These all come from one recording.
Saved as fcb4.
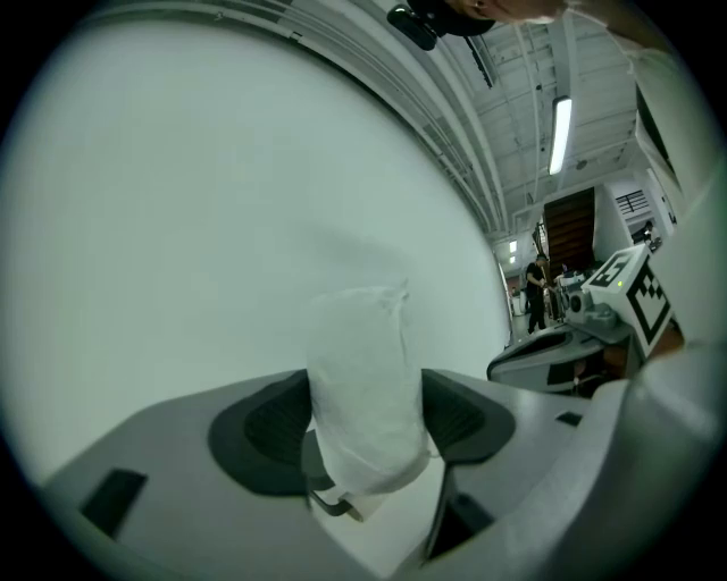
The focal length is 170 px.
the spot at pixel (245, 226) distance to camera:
199 millimetres
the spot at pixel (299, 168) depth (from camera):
283 millimetres
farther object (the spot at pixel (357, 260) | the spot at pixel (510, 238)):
The spot at pixel (510, 238)
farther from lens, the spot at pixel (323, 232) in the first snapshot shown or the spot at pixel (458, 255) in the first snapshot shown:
The spot at pixel (458, 255) in the first snapshot shown
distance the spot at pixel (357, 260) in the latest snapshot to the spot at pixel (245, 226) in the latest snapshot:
201 millimetres
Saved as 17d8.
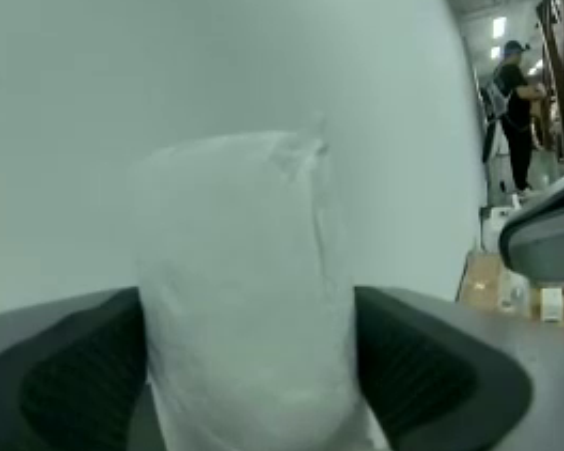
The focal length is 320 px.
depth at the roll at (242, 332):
80 millimetres
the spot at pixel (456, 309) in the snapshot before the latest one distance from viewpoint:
677 millimetres
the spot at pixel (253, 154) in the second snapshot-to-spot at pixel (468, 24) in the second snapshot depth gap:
3635 millimetres
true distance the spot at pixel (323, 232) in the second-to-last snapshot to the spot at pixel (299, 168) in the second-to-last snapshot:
146 millimetres
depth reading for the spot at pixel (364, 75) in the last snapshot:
430 millimetres
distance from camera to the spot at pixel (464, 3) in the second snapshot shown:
2984 millimetres
